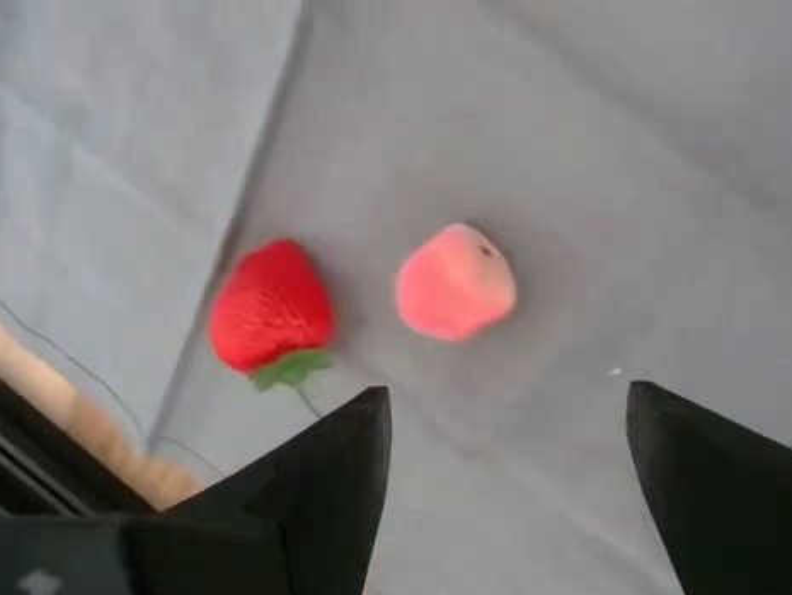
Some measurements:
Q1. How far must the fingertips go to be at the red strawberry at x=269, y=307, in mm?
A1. 94

